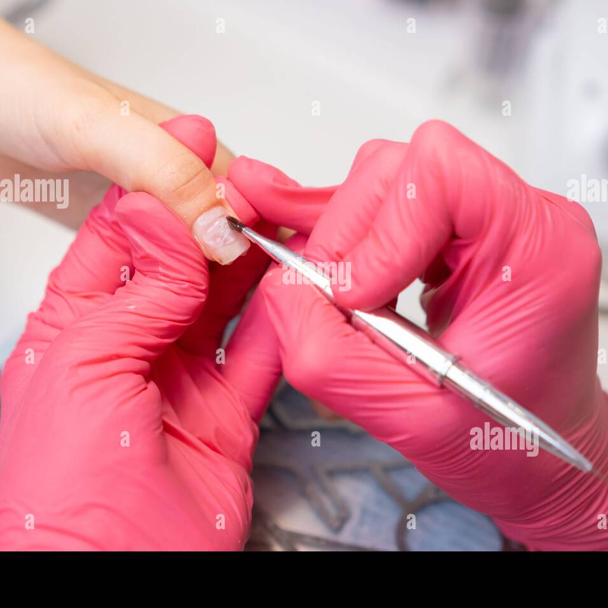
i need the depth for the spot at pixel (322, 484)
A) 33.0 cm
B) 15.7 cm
A
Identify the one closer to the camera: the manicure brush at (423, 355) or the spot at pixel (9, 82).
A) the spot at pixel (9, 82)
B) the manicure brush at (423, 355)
B
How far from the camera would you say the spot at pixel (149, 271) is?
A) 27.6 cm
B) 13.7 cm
A
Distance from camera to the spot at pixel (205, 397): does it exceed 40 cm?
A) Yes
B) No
B
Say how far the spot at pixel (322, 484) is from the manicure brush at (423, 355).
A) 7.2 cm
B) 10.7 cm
B
